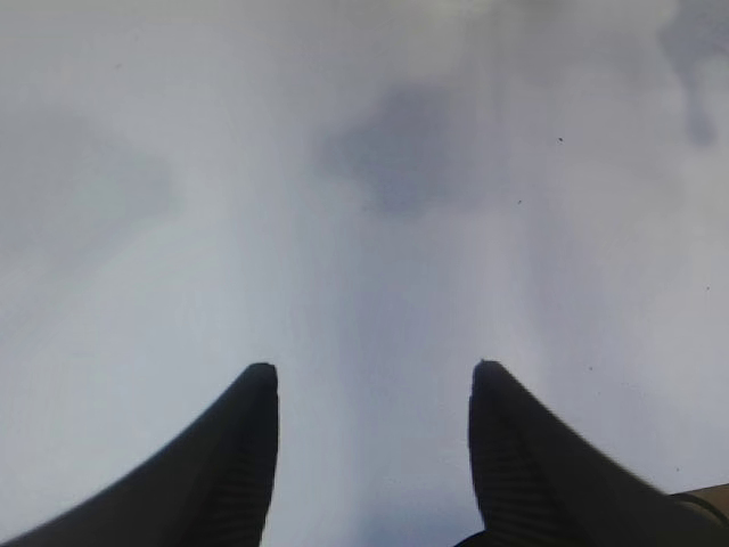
I want to know how far the point at x=185, y=266 is from the camera. Report lengths in millimetres. Tell me briefly.
Around 269 mm.
For this image, determine the depth of the point at x=330, y=388. Report lengths in millimetres. Tell me briefly.
That's 285 mm.
What's the depth to the point at x=452, y=169 (millimetres)? Tell me briefly.
It's 293 mm away.
Find the distance between the point at x=116, y=500 and the camera. Report lengths in millimetres. Tell me briefly.
That's 71 mm.
What depth would a depth sensor at the camera report for the point at x=296, y=252 (millimetres)? Tell me briefly.
Depth: 279 mm.
Assess if the point at x=482, y=382 is at a larger distance from the camera than the point at x=214, y=144. Answer yes or no.
No.
